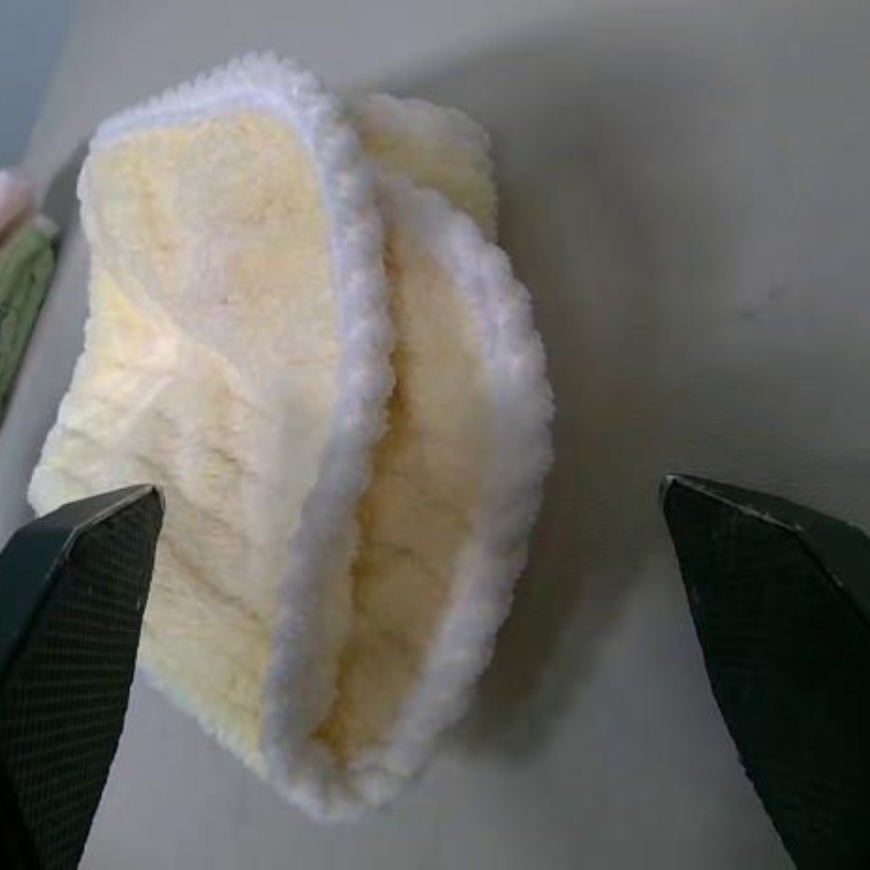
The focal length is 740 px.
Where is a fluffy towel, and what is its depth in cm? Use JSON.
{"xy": [279, 271], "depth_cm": 11.7}
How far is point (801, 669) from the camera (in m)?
0.070
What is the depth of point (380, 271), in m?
0.096
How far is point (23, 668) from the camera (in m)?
0.061
